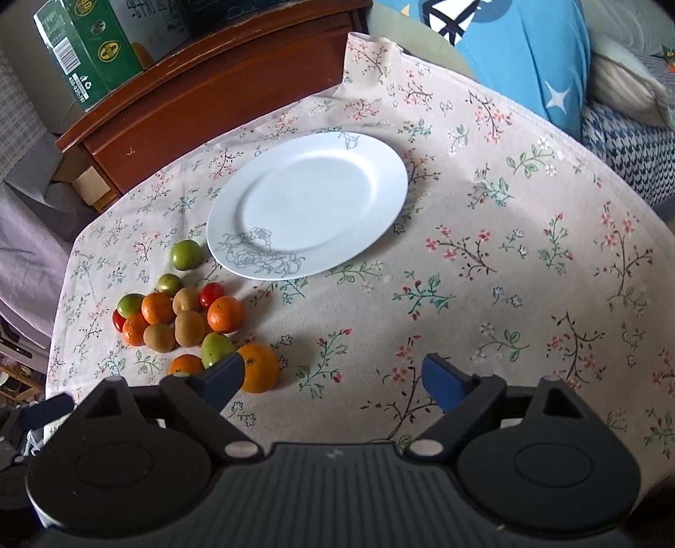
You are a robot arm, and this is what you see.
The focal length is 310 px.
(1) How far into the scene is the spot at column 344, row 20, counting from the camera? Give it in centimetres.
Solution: Depth: 32.3 centimetres.
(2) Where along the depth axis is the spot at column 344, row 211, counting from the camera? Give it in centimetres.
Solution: 28.0 centimetres, roughly.
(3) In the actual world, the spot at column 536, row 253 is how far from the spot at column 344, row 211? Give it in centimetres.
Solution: Approximately 17.1 centimetres.
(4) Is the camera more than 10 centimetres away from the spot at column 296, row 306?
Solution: Yes
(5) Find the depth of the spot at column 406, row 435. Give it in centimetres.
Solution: That's 17.0 centimetres.
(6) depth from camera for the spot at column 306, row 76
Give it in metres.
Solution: Maybe 0.382 metres.
